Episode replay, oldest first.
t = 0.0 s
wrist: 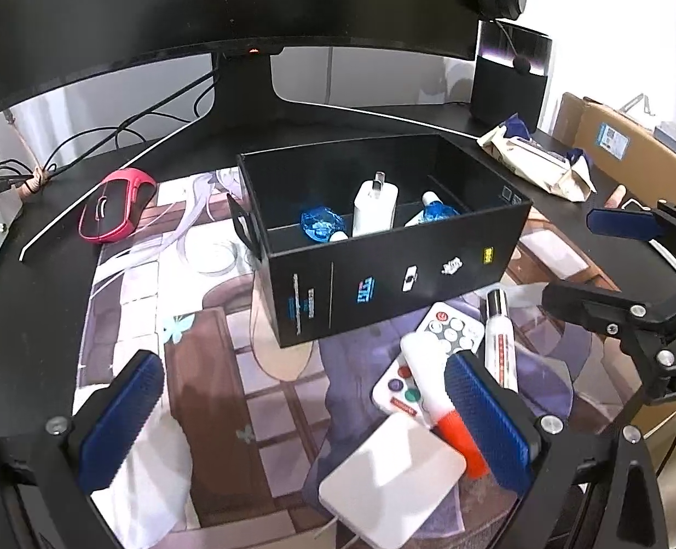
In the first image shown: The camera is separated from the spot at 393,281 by 18.7cm.
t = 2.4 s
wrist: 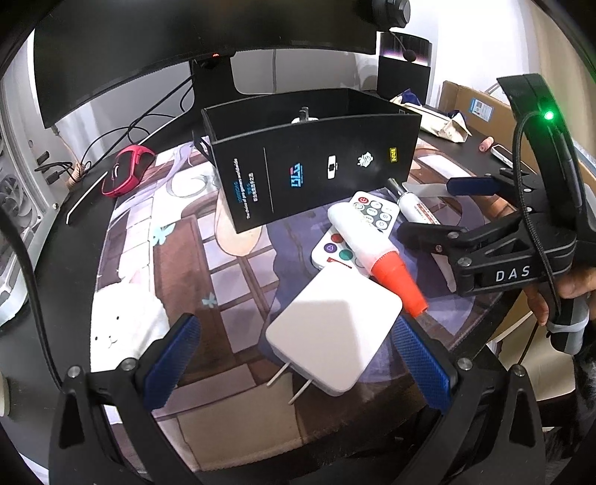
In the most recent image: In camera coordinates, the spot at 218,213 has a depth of 18.4cm.
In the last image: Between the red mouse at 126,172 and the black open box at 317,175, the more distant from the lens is the red mouse.
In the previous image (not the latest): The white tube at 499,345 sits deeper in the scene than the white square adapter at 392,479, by 5.7cm.
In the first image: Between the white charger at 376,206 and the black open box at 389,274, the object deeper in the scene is the white charger.
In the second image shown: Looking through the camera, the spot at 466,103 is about 38.1cm away.
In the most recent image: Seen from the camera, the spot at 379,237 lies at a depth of 12.3cm.
